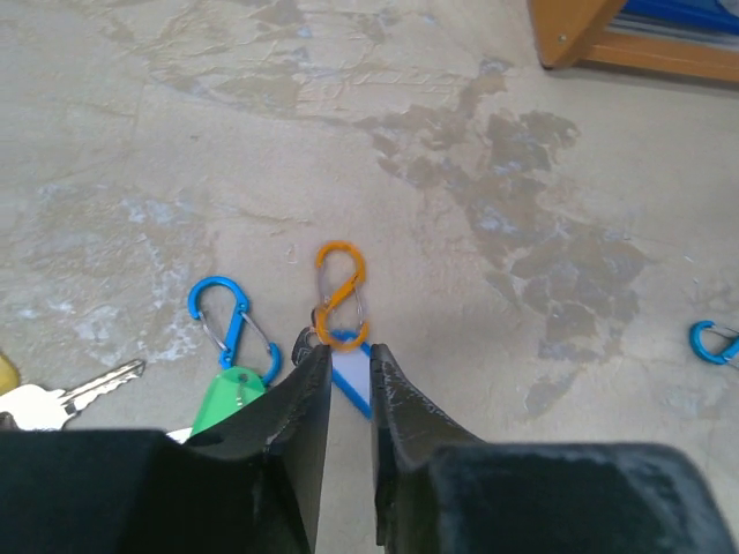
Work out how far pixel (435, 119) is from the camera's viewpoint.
approx. 24.5 cm
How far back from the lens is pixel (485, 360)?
approx. 21.0 cm
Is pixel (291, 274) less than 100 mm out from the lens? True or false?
false
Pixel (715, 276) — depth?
approx. 25.5 cm
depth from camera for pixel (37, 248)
approx. 18.2 cm
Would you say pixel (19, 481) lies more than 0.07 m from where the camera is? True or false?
false
